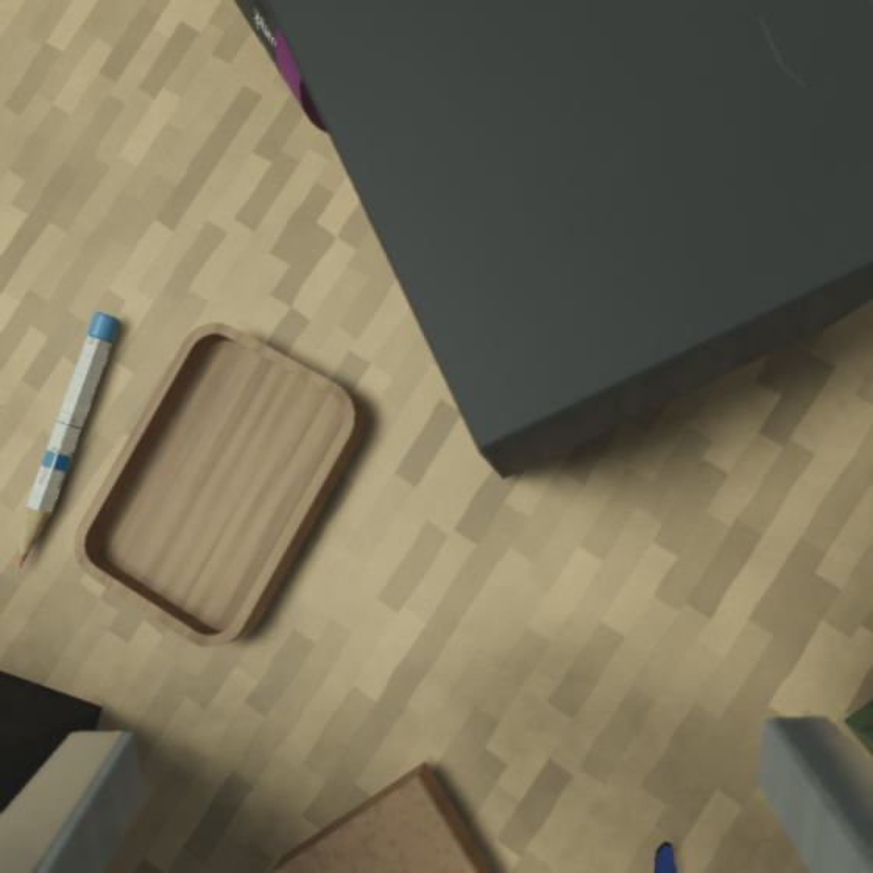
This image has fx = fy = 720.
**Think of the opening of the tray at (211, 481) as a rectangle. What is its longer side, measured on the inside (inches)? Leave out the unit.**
3

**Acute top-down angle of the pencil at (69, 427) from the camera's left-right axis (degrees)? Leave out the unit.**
72

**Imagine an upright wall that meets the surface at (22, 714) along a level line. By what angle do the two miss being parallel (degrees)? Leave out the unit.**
0

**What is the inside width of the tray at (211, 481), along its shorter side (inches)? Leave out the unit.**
2

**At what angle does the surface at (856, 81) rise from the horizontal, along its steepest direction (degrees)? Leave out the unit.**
0

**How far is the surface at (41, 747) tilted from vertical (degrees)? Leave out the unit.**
0

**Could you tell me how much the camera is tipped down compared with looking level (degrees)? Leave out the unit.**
80

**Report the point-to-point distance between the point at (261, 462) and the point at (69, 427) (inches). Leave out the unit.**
3

